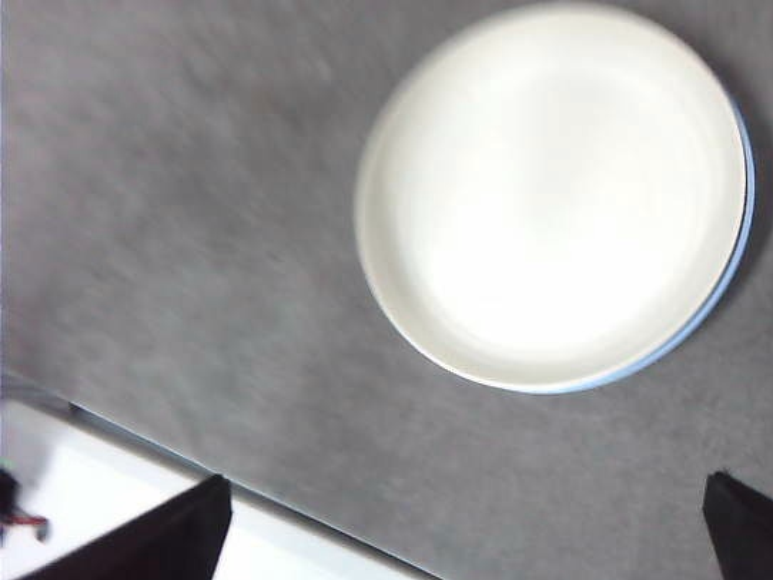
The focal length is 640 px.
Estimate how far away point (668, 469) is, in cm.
32.2
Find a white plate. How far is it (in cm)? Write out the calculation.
Position in the image: (549, 193)
Edge pixels: (384, 312), (722, 87)
Span in the image = √((722 − 384)² + (312 − 87)²) = 406 px
Real span ≈ 21.1 cm
Depth = focal length × real span ÷ span in the image = 640 × 21.1 ÷ 406 = 33.3 cm
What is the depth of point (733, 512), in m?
0.110
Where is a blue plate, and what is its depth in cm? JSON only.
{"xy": [750, 183], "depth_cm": 30.4}
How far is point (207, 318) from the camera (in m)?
0.458
